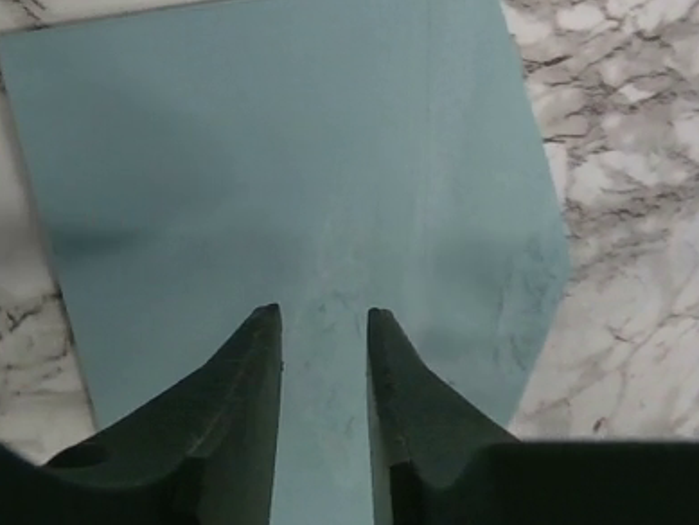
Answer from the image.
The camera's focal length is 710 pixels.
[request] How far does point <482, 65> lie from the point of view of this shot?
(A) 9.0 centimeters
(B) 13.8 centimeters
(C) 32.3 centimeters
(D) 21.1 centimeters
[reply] (D) 21.1 centimeters
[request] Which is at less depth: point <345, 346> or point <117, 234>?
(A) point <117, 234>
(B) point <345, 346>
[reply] (A) point <117, 234>
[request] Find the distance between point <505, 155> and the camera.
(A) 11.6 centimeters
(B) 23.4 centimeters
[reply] (B) 23.4 centimeters
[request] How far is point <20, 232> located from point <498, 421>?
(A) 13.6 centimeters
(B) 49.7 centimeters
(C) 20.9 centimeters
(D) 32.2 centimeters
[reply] (C) 20.9 centimeters
